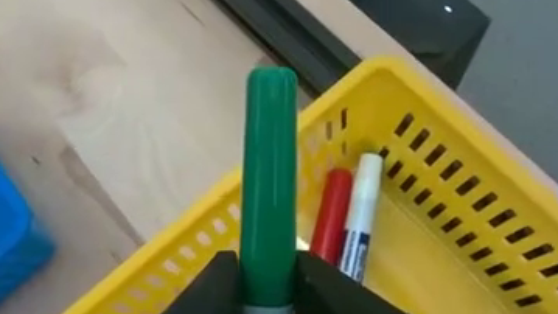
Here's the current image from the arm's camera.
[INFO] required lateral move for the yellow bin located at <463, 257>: right
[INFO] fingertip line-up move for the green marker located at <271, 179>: right 0.0 inches, up 0.8 inches
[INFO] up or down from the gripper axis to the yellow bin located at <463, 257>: down
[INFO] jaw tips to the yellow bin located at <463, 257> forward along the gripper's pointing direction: 2.7 inches
